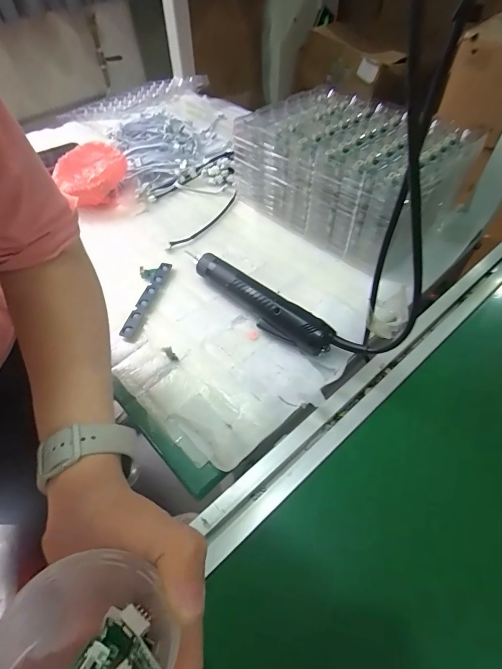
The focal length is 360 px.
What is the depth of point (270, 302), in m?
0.415
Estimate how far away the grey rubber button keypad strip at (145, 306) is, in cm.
45.5
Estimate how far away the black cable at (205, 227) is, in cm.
54.8
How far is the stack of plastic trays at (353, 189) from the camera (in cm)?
52.3
